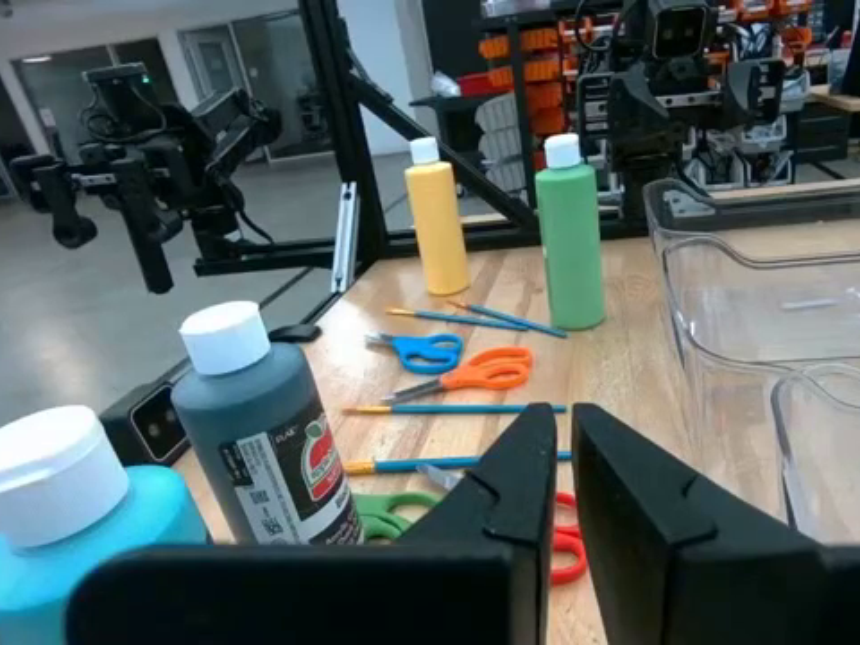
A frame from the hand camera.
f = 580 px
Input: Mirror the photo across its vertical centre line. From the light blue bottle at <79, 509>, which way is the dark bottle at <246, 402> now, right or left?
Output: left
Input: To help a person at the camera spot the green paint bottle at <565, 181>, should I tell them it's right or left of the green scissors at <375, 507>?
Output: right
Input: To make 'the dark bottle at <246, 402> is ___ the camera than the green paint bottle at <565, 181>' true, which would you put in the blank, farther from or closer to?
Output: closer to
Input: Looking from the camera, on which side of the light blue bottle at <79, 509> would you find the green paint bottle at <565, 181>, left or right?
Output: right
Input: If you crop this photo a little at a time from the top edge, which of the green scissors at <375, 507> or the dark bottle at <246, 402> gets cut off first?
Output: the dark bottle
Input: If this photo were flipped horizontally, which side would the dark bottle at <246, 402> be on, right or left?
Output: right
